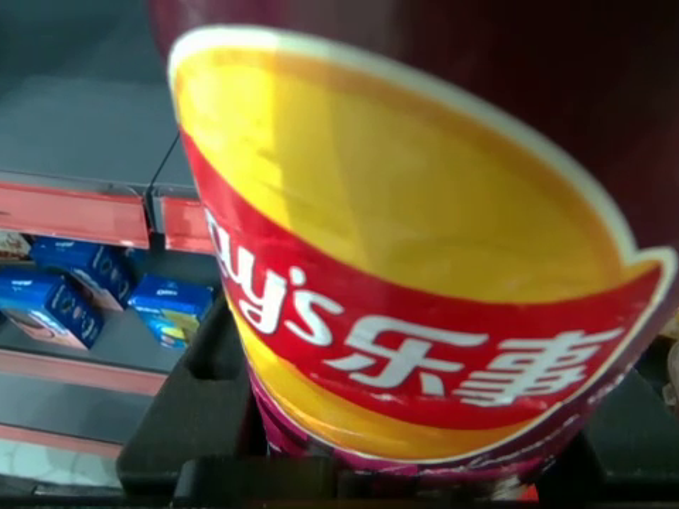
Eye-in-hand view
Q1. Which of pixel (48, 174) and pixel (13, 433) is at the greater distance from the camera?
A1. pixel (13, 433)

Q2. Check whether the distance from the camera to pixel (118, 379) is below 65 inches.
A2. yes

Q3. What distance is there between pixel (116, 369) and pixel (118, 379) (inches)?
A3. around 0.9 inches

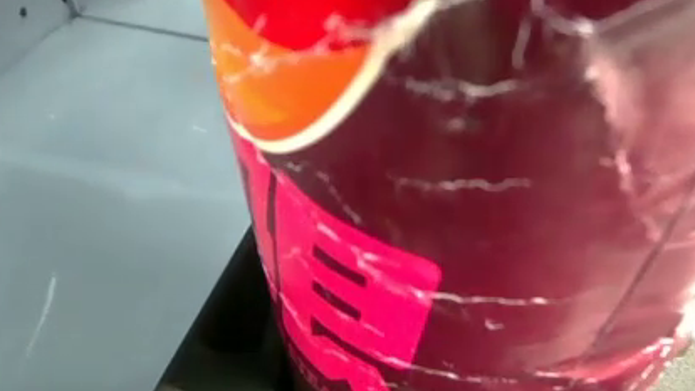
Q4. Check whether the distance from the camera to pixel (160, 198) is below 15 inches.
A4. yes

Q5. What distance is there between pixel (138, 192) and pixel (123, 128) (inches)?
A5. around 1.9 inches

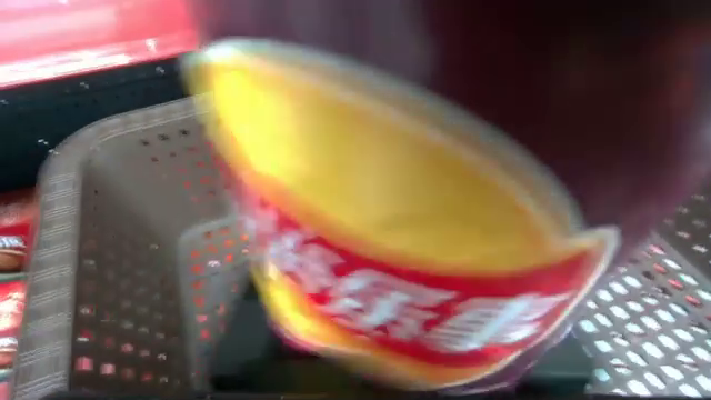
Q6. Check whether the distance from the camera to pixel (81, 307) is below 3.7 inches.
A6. no

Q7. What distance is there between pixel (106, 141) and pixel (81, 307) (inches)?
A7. around 3.8 inches

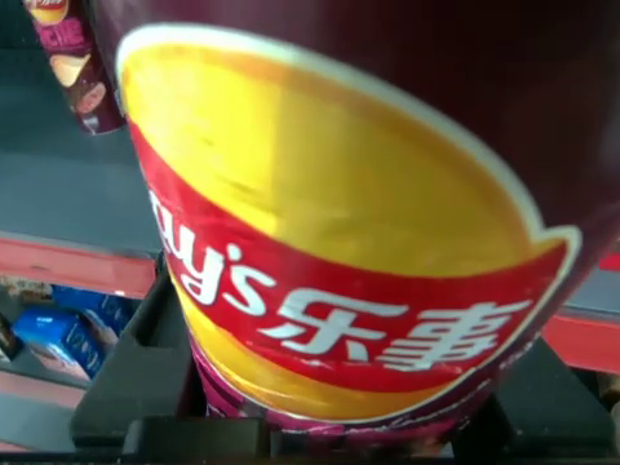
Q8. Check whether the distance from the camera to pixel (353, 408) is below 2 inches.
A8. no

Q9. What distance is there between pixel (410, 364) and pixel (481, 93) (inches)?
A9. around 1.5 inches

